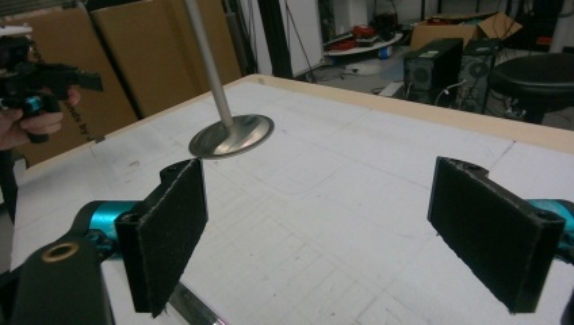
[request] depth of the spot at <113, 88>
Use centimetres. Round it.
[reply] Roughly 176 centimetres from the viewpoint.
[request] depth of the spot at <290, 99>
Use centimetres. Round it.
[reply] Roughly 59 centimetres from the viewpoint.
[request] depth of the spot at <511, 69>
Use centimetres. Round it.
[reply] Roughly 99 centimetres from the viewpoint.
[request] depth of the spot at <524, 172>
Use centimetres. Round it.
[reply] Roughly 29 centimetres from the viewpoint.
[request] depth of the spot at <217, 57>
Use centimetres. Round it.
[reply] Roughly 205 centimetres from the viewpoint.
